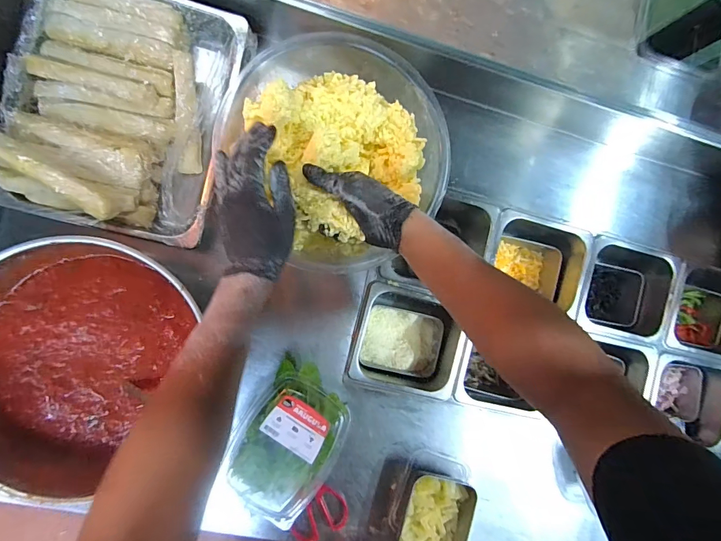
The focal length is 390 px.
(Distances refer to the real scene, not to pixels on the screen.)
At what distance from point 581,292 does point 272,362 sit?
0.523 metres

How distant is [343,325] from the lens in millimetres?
611

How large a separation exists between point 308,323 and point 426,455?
0.288 metres

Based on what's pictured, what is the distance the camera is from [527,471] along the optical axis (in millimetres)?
735

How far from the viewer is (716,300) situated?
0.754 meters

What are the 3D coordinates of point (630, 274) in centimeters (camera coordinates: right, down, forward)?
(49.2, 0.8, 74.1)

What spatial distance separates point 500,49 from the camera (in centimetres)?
144.9

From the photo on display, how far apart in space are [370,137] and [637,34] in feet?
4.565

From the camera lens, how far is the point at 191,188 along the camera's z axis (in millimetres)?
565

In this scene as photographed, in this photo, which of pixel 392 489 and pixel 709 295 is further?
pixel 709 295

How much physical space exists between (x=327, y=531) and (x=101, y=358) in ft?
1.394

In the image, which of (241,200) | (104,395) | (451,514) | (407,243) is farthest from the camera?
(451,514)

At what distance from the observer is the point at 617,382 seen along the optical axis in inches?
13.57

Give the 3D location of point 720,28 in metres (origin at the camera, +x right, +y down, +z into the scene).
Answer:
(1.032, -0.694, 1.178)

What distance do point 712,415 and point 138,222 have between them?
40.77 inches

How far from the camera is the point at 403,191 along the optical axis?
0.553 metres

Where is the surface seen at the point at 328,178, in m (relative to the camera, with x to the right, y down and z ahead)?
(-0.039, -0.109, 0.467)

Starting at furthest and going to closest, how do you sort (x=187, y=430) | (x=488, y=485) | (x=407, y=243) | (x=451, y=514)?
(x=488, y=485) > (x=451, y=514) > (x=407, y=243) > (x=187, y=430)

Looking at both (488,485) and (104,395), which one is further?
(488,485)

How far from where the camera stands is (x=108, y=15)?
49.3cm

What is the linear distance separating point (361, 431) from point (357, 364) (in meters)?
0.108

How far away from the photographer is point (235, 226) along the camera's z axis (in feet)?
1.347

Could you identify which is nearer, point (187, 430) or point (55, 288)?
point (187, 430)
